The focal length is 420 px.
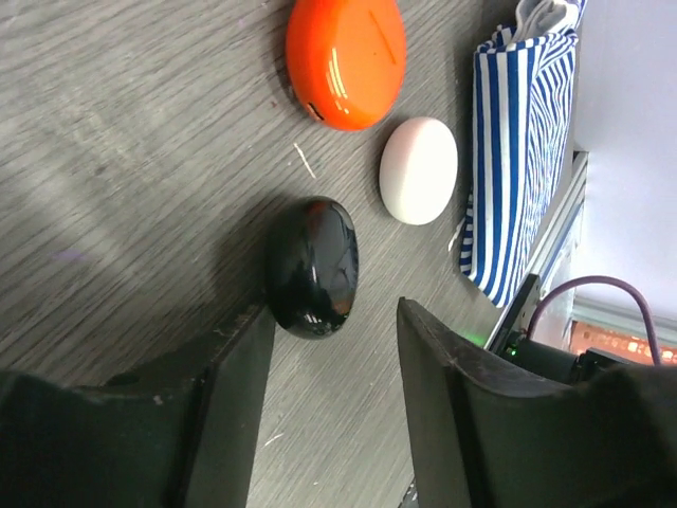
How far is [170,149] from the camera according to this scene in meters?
0.107

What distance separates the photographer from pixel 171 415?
58 millimetres

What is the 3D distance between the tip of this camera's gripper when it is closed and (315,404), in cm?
6.2

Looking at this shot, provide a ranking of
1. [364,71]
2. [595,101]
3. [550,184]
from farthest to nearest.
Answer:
[595,101], [550,184], [364,71]

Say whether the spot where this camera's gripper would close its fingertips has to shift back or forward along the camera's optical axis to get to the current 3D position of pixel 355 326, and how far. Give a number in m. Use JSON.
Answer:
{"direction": "forward", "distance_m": 0.045}

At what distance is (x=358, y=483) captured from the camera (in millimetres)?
236

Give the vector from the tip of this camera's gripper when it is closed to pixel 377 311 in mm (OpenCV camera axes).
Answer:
(21, 11, 57)

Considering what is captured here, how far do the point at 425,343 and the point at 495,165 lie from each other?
168mm

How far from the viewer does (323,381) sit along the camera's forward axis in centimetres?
18.5

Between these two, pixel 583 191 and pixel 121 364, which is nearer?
pixel 121 364

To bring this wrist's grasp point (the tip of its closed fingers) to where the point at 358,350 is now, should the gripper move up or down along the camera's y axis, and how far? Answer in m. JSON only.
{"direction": "down", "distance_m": 0.029}

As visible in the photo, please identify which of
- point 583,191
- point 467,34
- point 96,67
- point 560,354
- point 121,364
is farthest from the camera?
point 583,191

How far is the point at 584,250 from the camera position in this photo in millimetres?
625

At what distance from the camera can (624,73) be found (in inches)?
17.49

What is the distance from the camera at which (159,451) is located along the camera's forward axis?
58mm

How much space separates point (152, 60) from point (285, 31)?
4.5cm

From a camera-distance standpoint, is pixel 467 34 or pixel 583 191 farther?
pixel 583 191

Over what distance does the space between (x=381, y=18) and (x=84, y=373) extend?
0.133 metres

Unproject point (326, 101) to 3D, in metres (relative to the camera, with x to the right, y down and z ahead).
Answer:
(-0.004, -0.048, 0.128)

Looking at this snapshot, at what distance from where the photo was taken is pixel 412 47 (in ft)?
0.581

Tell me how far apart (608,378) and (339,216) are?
3.94 inches

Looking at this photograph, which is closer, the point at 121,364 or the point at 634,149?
the point at 121,364

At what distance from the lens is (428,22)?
18.3 centimetres

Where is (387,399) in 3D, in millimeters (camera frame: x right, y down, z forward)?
(28, 83, 239)

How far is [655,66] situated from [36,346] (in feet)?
1.839

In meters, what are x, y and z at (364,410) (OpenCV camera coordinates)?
(0.014, 0.083, 0.221)

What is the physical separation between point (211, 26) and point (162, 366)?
8.6 cm
